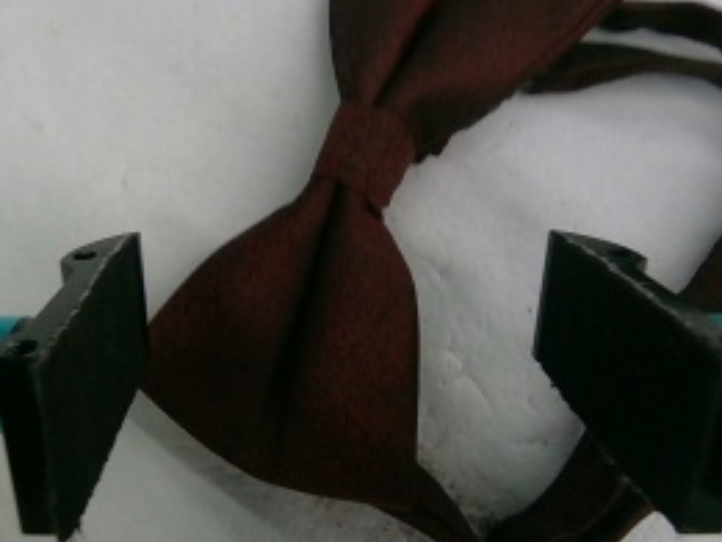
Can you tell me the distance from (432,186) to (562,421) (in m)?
0.053

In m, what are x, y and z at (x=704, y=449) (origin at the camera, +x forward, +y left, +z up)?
(0.068, -0.035, -0.018)

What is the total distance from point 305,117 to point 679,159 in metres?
0.078

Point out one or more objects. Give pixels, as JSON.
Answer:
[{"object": "dark red bow tie", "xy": [358, 261]}]

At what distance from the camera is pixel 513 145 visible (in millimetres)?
131

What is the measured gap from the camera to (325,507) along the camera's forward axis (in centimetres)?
11.8

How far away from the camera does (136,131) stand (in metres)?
0.123

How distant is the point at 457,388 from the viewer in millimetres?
123

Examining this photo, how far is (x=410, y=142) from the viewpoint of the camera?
11.4cm

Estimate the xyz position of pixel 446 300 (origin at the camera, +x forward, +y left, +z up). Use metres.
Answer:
(0.125, -0.017, -0.006)

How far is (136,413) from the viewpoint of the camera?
116 millimetres

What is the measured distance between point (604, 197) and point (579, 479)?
5.6 centimetres

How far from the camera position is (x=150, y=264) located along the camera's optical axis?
12.0 cm

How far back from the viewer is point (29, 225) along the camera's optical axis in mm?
118

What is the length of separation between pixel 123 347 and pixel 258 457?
3.7 centimetres

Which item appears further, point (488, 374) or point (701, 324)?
point (488, 374)

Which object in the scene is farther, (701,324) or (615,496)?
(615,496)
